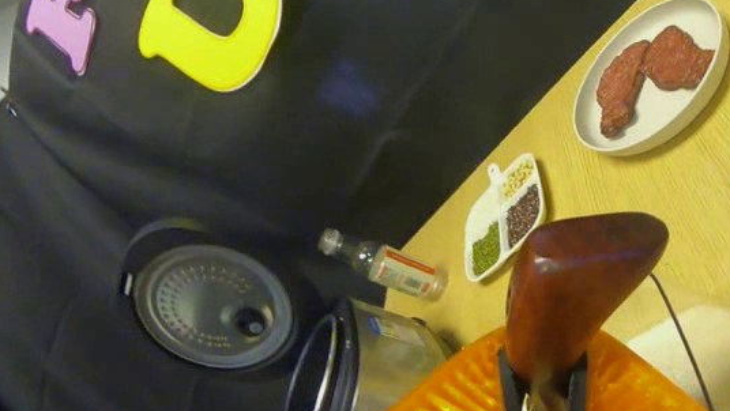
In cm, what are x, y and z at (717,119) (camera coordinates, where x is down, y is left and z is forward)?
(-7.3, -27.5, 25.9)

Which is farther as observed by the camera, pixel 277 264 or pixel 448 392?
pixel 277 264

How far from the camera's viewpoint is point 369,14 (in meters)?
0.684

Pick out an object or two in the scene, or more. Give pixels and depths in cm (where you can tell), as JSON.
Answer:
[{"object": "small clear bottle", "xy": [384, 267]}, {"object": "clear glass dish", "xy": [687, 331]}, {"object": "dark reddish-brown wooden spoon", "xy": [574, 289], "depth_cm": 7.8}]

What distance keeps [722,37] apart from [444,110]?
54.0cm

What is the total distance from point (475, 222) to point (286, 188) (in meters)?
0.490

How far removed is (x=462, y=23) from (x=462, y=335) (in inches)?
21.29

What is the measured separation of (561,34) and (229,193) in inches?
31.45

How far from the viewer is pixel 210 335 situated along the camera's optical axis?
21.62 inches

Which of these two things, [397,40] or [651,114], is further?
[397,40]

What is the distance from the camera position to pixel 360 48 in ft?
2.386

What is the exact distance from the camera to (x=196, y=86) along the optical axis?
33.35 inches

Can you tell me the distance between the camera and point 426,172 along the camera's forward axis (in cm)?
86.1

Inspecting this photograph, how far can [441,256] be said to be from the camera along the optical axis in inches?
26.97

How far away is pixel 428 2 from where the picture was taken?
645 mm

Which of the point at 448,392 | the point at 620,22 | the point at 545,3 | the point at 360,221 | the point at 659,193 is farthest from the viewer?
the point at 360,221

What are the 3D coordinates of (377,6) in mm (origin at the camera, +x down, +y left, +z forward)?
(-370, 1, 672)

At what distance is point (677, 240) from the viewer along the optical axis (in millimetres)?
261
